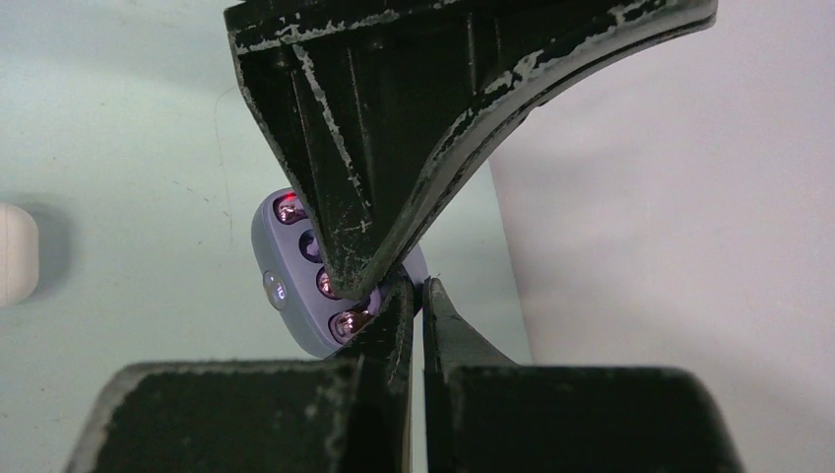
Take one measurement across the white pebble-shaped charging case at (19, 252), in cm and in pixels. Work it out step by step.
True size ≈ 6.0 cm
Opposite edges: (19, 208), (19, 303)
Size in the image = 303 - 208 = 95 px
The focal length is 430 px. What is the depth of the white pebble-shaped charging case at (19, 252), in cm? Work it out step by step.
Distance from the camera = focal length * true size / size in the image = 430 * 6.0 / 95 = 27.2 cm
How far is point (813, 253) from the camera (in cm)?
38.3
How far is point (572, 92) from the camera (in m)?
0.57
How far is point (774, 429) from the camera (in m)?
0.40
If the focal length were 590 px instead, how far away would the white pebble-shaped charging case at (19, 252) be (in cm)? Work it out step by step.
Distance from the camera = focal length * true size / size in the image = 590 * 6.0 / 95 = 37.3 cm
